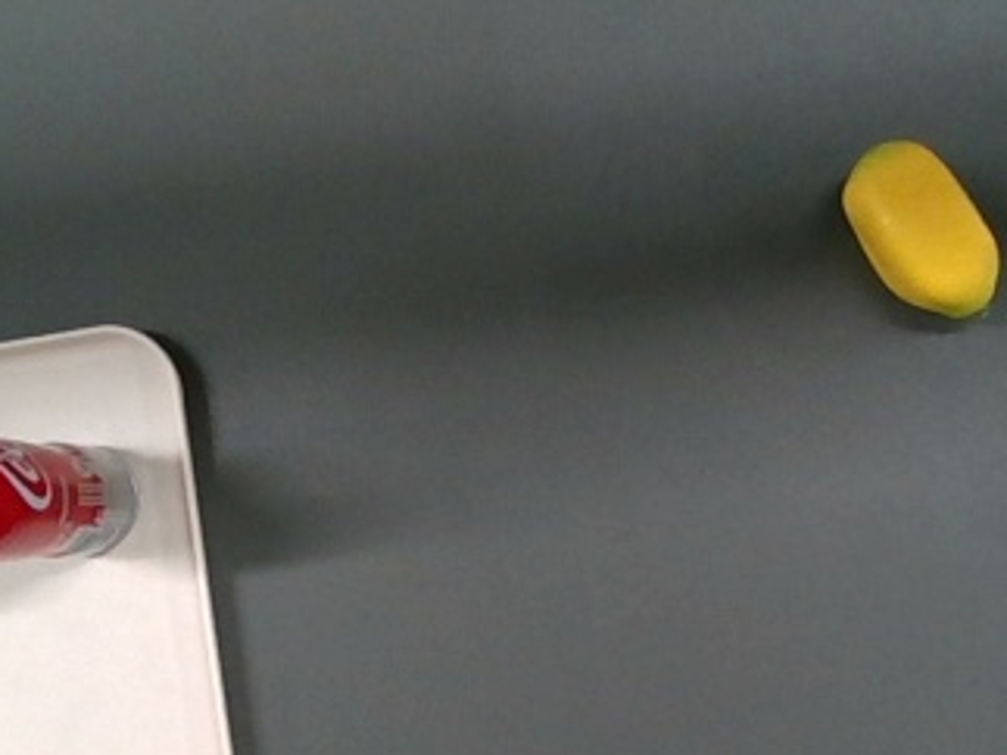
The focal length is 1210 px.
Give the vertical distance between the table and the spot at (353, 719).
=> It's 0.0 cm up.
